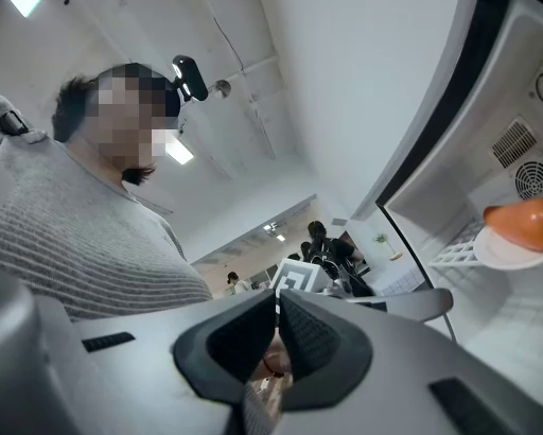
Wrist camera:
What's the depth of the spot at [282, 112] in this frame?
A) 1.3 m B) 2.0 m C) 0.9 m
B)
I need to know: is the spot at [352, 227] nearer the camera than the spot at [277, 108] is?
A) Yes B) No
B)
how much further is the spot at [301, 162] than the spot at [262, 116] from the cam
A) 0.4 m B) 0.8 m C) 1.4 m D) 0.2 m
B)
